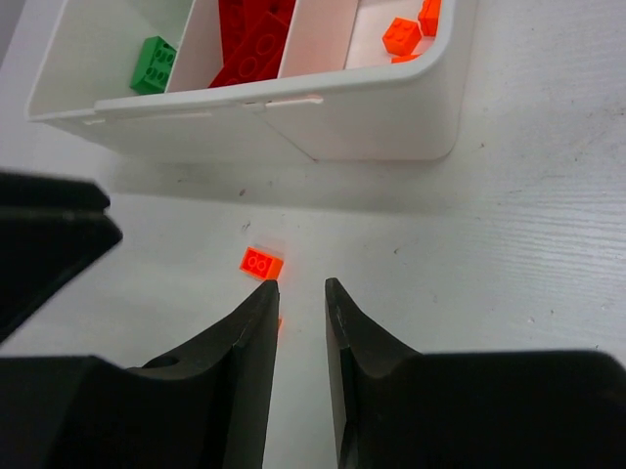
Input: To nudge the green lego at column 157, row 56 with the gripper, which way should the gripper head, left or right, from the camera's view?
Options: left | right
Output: left
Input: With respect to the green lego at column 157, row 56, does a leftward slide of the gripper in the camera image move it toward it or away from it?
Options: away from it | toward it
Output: toward it
